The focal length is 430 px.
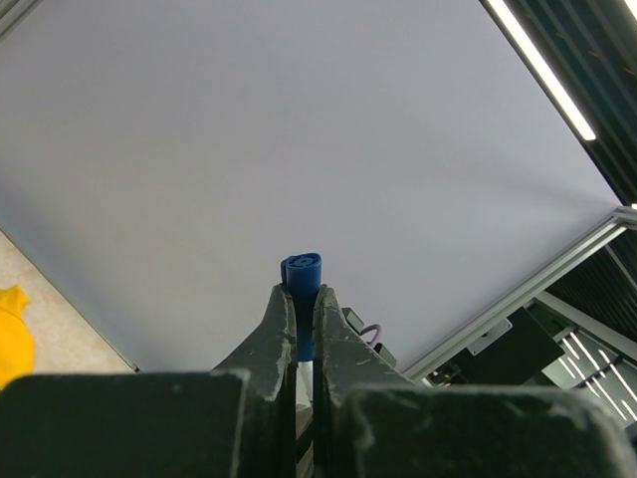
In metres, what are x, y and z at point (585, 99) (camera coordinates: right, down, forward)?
(1.629, -0.854, 2.643)

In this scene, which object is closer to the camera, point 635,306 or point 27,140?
point 27,140

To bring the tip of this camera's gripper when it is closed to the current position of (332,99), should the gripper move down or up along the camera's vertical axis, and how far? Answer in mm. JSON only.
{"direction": "up", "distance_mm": 281}

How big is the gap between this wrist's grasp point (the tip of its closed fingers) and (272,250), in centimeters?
71.0

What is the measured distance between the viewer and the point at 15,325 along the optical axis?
1.872 feet

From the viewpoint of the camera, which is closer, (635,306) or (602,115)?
(602,115)

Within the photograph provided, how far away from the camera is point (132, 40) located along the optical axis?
78.0 centimetres

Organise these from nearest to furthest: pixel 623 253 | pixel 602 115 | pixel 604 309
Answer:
pixel 602 115, pixel 623 253, pixel 604 309

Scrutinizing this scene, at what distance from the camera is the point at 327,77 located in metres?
0.80

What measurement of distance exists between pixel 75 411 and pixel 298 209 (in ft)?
2.66

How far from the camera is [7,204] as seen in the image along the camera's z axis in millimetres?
830

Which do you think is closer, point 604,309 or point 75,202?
point 75,202

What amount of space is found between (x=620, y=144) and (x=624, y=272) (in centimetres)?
168.0

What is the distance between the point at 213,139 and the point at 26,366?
481mm

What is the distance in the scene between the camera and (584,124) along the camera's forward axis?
283.4 centimetres

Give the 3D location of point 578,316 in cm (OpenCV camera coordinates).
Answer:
(290.5, 86.1, 484.4)

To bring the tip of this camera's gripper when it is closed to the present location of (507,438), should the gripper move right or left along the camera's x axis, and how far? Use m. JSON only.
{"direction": "right", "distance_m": 0.018}

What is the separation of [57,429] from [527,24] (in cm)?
318.7

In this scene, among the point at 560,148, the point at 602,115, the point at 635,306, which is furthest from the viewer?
the point at 635,306

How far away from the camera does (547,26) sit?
2.48 metres

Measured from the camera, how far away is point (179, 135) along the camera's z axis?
812 millimetres

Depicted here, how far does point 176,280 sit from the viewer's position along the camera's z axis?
2.827 ft

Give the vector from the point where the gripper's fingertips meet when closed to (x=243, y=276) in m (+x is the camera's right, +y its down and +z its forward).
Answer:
(-0.147, 0.056, 0.713)

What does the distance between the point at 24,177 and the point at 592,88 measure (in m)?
2.86

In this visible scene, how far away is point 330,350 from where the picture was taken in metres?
0.09

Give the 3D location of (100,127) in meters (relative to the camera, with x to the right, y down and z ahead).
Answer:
(-0.419, -0.213, 0.807)

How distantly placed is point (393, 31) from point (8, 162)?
779mm
